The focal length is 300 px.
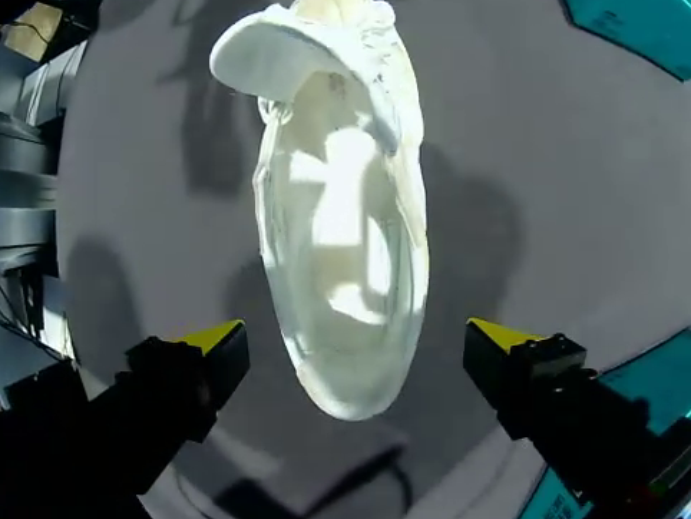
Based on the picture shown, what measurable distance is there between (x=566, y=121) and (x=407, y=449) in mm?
356

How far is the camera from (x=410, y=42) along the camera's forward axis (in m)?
0.209

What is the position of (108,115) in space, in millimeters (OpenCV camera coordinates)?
(-258, -141, 223)

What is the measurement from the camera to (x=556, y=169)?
0.218 meters

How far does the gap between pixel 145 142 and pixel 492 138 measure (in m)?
0.315

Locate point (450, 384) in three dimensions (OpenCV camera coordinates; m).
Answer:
(0.093, 0.116, 0.247)

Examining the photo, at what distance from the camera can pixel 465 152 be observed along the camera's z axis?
0.722 feet

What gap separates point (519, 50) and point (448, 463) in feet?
1.401

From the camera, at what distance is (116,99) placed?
0.725ft

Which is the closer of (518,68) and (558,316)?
(518,68)

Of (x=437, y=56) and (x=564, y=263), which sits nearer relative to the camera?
(x=437, y=56)

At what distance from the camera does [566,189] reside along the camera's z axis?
0.220 m

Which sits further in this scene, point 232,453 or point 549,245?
point 232,453

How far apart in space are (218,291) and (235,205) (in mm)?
74

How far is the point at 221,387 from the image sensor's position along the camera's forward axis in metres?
0.091

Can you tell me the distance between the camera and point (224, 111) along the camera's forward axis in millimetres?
221

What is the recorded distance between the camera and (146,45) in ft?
0.694
